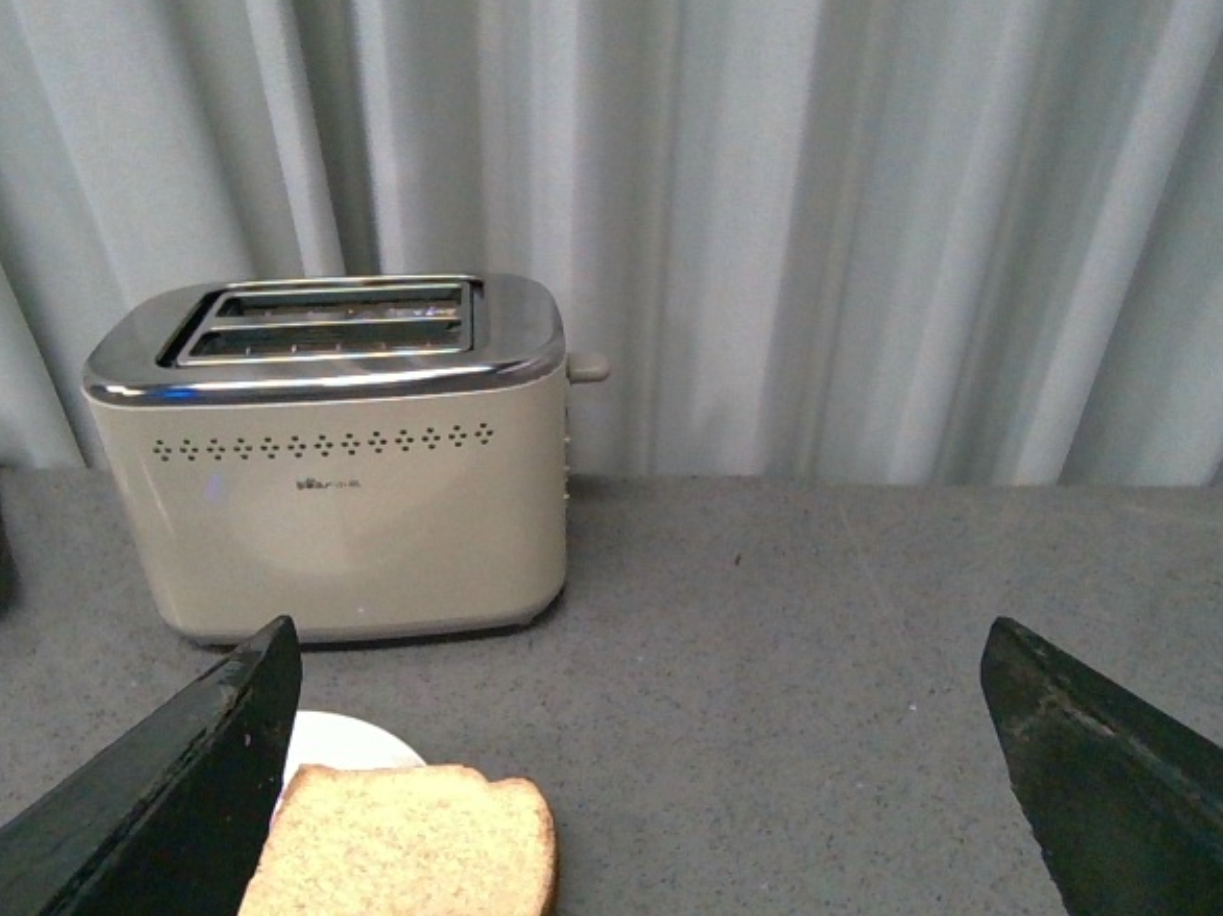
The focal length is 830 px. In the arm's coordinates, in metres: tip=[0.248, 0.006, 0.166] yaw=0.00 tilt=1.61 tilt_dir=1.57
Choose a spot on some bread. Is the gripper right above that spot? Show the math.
Bread: at (437, 854)
Spot straight below the gripper: below the image
Offset right in the image: about -0.066 m
Offset up in the image: about 0.154 m
Image right, in the arm's axes = (cos(yaw), sin(yaw)) = (cos(0.00), sin(0.00)) = (1.000, 0.000)
Image up, in the arm's axes = (-sin(yaw), cos(yaw)) = (0.000, 1.000)
Move = offset right * image right + offset up * image up = -0.066 * (1.000, 0.000) + 0.154 * (0.000, 1.000) = (-0.066, 0.154) m
New position = tip + move = (0.248, 0.006) + (-0.066, 0.154) = (0.182, 0.160) m
Length of the move = sqrt((-0.066)^2 + 0.154^2) = 0.168 m
Lined up (within 0.02 m)? 0.168 >= 0.02, so no
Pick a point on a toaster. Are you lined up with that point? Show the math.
Toaster: at (339, 451)
Spot straight below the gripper: below the image
Offset right in the image: about -0.123 m
Offset up in the image: about 0.295 m
Image right, in the arm's axes = (cos(yaw), sin(yaw)) = (cos(0.00), sin(0.00)) = (1.000, 0.000)
Image up, in the arm's axes = (-sin(yaw), cos(yaw)) = (0.000, 1.000)
Move = offset right * image right + offset up * image up = -0.123 * (1.000, 0.000) + 0.295 * (0.000, 1.000) = (-0.123, 0.295) m
New position = tip + move = (0.248, 0.006) + (-0.123, 0.295) = (0.125, 0.301) m
Length of the move = sqrt((-0.123)^2 + 0.295^2) = 0.320 m
Lined up (within 0.02 m)? 0.320 >= 0.02, so no
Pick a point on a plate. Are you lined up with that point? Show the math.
Plate: at (330, 739)
Spot straight below the gripper: below the image
Offset right in the image: about -0.133 m
Offset up in the image: about 0.231 m
Image right, in the arm's axes = (cos(yaw), sin(yaw)) = (cos(0.00), sin(0.00)) = (1.000, 0.000)
Image up, in the arm's axes = (-sin(yaw), cos(yaw)) = (0.000, 1.000)
Move = offset right * image right + offset up * image up = -0.133 * (1.000, 0.000) + 0.231 * (0.000, 1.000) = (-0.133, 0.231) m
New position = tip + move = (0.248, 0.006) + (-0.133, 0.231) = (0.115, 0.237) m
Length of the move = sqrt((-0.133)^2 + 0.231^2) = 0.267 m
Lined up (within 0.02 m)? 0.267 >= 0.02, so no
